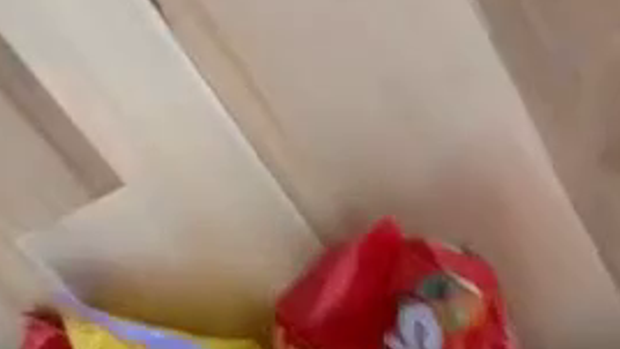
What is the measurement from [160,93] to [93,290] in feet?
0.219

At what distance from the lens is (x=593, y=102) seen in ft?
0.387

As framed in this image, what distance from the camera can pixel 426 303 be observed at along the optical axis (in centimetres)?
12.8

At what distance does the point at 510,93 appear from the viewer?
123 millimetres

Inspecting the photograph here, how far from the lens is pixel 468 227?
0.140 meters

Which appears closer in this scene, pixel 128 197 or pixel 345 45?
pixel 345 45

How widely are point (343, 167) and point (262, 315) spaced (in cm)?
5.0

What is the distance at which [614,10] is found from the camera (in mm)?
110

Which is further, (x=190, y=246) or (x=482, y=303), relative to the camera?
(x=190, y=246)

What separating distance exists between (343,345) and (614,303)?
2.07 inches

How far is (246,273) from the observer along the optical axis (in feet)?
0.560

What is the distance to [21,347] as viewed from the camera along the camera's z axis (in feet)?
0.687

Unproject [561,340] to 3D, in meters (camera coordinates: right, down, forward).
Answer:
(0.052, 0.034, 0.146)

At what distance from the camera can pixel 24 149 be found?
175mm

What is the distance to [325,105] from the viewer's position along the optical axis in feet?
0.455

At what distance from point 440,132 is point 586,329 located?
51 mm

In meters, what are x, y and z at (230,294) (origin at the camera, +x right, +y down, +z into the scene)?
(-0.018, 0.028, 0.177)

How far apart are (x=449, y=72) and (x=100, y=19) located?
6.6 centimetres

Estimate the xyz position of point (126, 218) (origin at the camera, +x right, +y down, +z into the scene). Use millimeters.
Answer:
(-40, 10, 175)

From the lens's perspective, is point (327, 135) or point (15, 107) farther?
point (15, 107)

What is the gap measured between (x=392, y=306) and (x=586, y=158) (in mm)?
43
